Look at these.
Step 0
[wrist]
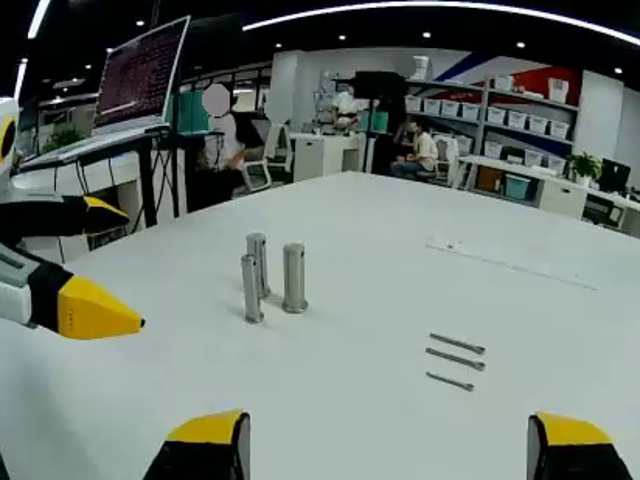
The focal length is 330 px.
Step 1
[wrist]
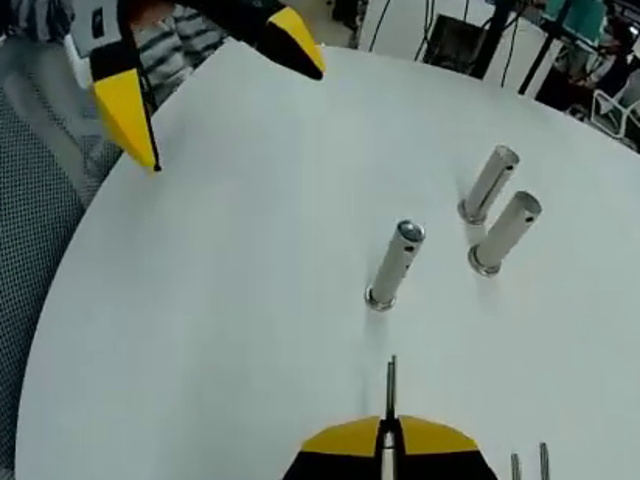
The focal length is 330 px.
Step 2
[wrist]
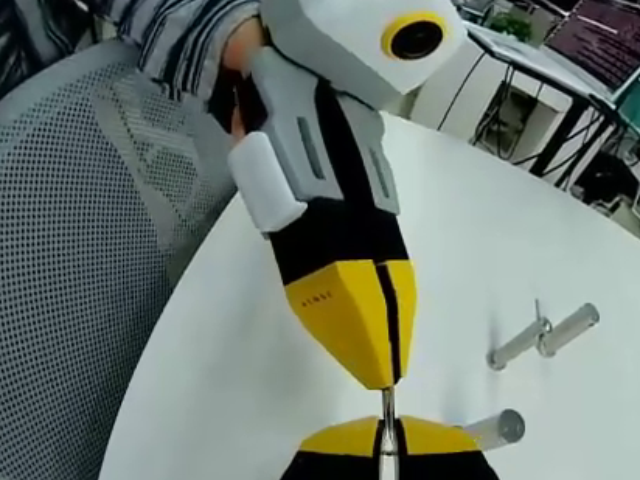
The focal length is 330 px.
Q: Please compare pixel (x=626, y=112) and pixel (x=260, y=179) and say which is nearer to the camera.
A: pixel (x=260, y=179)
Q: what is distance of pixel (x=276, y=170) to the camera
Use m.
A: 0.101
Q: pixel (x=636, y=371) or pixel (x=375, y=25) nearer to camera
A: pixel (x=375, y=25)
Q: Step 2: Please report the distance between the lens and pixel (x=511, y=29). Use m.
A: 2.048
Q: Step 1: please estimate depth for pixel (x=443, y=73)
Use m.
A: 0.434
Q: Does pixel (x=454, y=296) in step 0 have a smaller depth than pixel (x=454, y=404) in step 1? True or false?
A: false
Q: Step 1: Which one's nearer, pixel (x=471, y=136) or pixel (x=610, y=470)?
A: pixel (x=610, y=470)
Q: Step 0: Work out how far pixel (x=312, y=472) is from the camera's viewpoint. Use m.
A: 0.150
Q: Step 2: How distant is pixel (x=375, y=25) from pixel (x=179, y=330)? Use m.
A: 0.207
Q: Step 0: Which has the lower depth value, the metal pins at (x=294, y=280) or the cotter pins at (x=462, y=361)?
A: cotter pins
